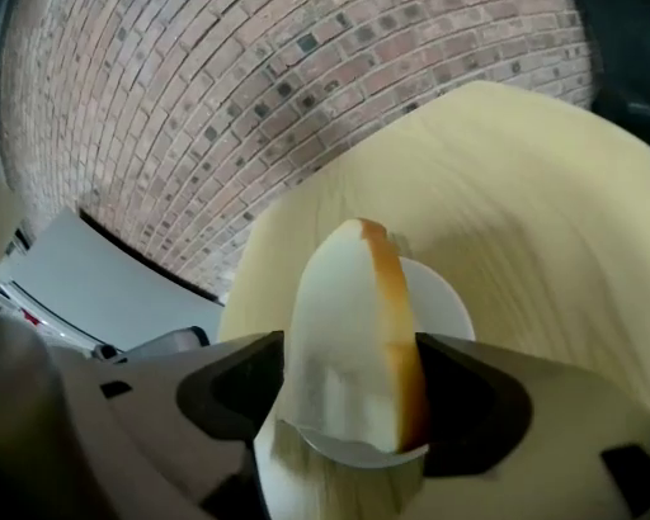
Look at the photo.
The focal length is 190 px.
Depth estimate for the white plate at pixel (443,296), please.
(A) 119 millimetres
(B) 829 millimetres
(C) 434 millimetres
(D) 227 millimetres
(A)
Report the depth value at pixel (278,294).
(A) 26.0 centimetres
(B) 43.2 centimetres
(A)
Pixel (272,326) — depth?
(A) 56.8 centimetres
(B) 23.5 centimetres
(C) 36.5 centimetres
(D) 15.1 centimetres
(B)
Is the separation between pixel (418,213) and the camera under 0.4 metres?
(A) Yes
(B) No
(A)
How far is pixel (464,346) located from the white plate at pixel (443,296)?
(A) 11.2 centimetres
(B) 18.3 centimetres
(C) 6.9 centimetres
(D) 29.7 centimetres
(C)
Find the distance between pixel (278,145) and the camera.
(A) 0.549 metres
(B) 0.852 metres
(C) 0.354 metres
(A)
